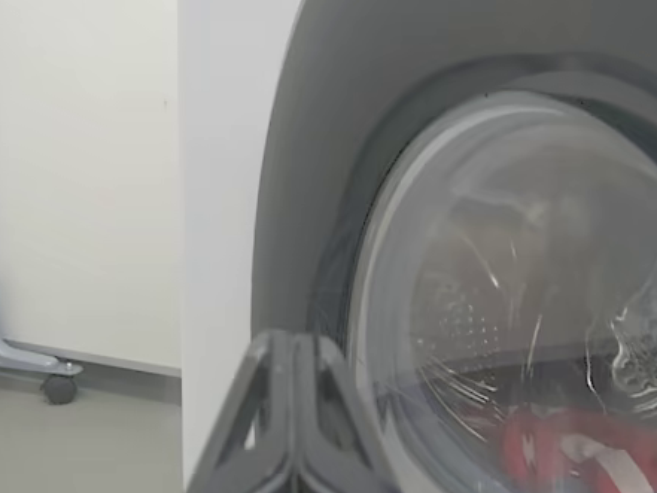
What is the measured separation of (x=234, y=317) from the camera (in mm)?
455

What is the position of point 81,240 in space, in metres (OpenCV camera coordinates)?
(-0.380, -0.007, 1.110)

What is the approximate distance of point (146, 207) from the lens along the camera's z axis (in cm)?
106.9

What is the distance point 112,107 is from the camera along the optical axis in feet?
3.399

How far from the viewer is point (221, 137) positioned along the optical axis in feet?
1.428

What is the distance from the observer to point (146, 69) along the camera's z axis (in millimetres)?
1007

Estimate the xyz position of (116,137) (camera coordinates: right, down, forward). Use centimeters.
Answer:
(-30.7, -15.7, 104.9)

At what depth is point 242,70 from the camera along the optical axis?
0.424 meters

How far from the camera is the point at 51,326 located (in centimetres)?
116.9

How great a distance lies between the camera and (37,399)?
1183 millimetres

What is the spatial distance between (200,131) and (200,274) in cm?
9.0

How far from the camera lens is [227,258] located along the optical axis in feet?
1.473

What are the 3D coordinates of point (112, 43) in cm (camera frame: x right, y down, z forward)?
(-30.3, -28.4, 100.8)
